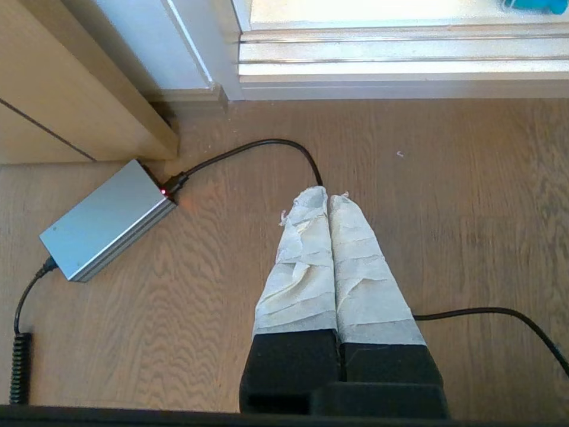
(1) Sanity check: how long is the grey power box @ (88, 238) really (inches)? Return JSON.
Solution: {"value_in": 8.6}
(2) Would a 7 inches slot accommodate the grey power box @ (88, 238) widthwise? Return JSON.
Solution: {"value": true}
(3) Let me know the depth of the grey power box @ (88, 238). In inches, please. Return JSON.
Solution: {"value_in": 26.3}
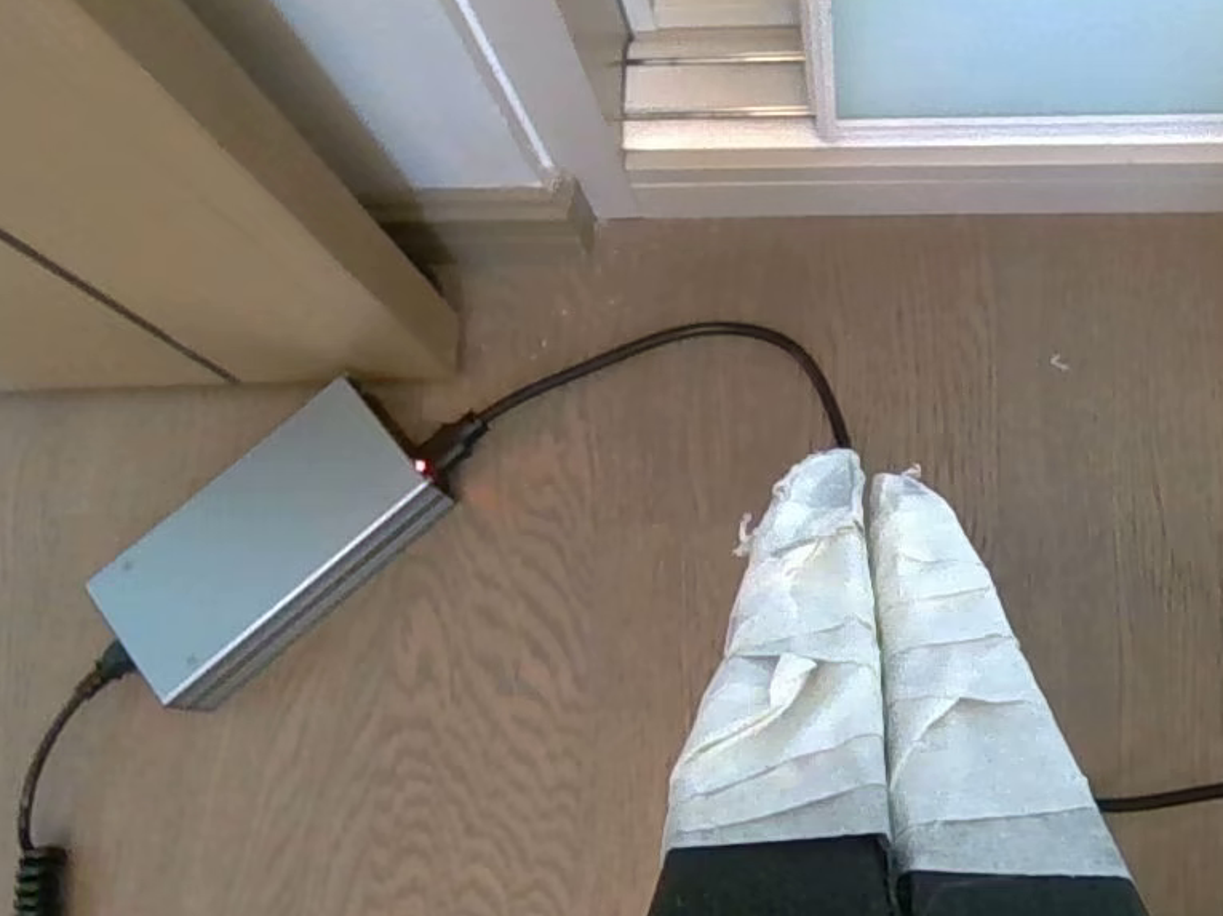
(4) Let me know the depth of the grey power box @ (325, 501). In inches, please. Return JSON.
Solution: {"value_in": 26.6}
